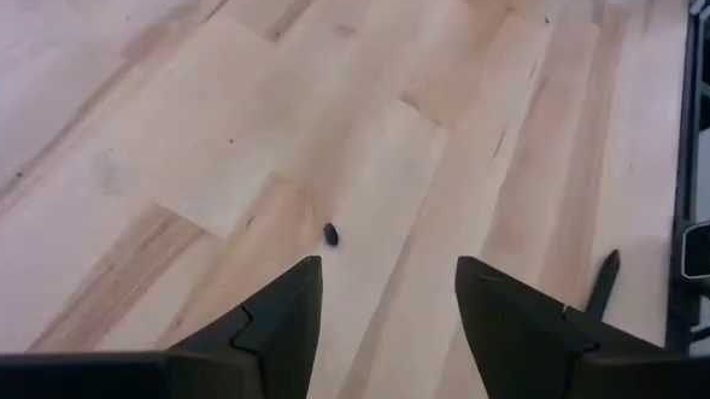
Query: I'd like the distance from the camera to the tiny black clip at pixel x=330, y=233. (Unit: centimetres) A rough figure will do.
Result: 22 cm.
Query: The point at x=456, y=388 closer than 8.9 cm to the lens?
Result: No.
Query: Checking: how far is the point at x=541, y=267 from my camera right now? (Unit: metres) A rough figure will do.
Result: 0.26 m.
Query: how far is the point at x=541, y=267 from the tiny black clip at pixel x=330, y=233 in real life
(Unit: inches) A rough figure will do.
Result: 6 in.
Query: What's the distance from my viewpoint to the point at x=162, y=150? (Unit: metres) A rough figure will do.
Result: 0.21 m.
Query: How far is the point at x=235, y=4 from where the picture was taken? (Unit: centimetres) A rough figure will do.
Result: 26 cm.
